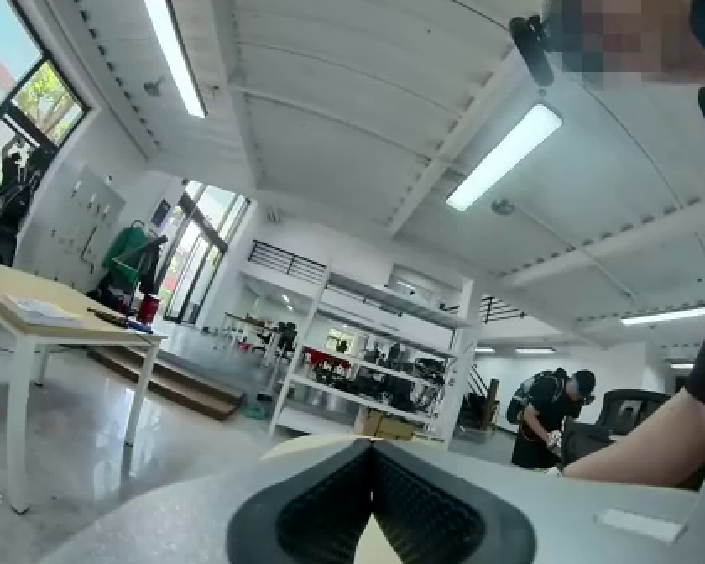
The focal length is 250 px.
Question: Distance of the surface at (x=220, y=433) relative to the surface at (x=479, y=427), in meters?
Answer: 5.356 m

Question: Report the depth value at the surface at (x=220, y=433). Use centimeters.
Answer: 183.8 cm

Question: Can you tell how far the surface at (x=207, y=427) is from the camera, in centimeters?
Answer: 184.4 cm

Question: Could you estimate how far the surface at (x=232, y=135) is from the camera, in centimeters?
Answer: 268.1 cm

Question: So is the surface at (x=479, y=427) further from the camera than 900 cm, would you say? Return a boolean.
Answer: false

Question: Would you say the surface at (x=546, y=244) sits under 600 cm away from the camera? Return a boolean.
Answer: true

